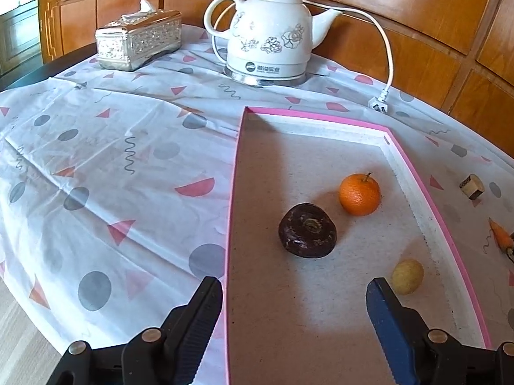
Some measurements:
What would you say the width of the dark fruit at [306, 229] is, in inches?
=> I'd estimate 1.6 in.
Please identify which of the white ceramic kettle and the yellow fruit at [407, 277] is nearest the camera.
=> The yellow fruit is nearer.
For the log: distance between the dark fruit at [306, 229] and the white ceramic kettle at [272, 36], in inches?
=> I'd say 12.9 in.
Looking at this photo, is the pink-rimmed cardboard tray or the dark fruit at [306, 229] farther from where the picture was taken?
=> The dark fruit is more distant.
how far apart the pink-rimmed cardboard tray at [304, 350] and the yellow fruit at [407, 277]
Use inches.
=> Around 3.7 in, point to point.
